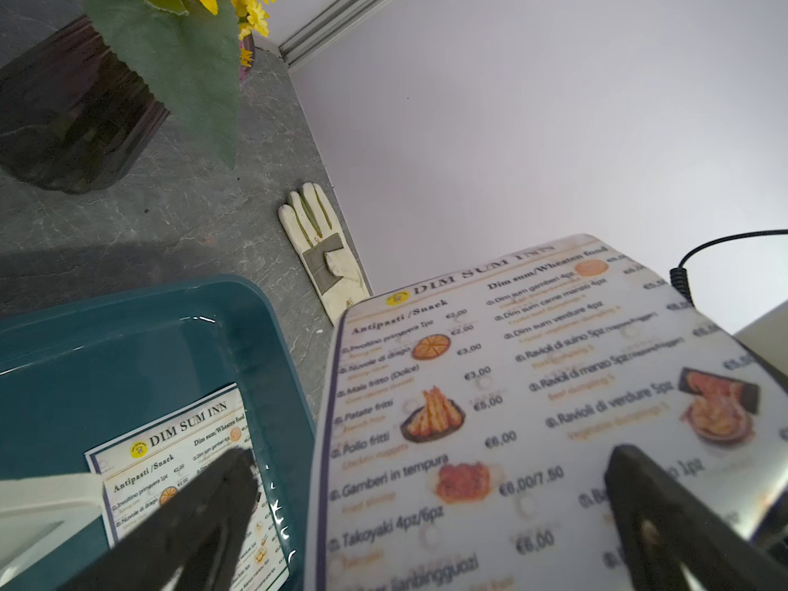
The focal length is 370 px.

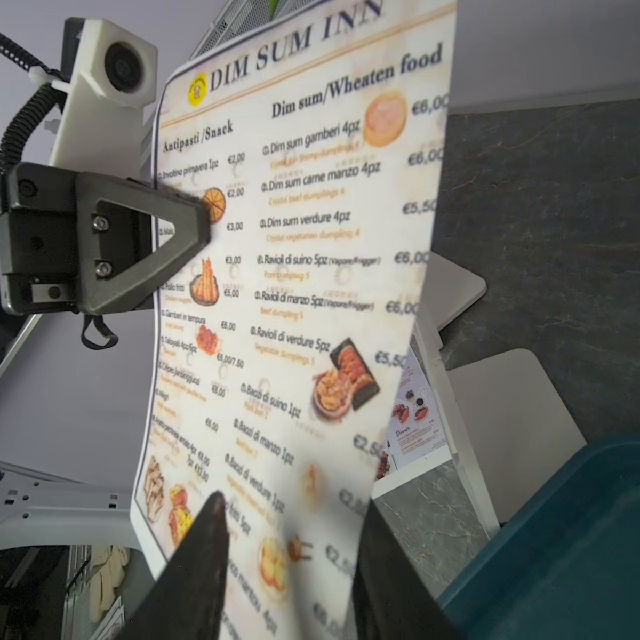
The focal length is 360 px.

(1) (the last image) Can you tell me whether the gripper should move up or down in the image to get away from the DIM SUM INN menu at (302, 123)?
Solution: down
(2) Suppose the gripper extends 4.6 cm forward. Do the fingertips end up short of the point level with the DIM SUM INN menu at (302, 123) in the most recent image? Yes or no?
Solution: yes
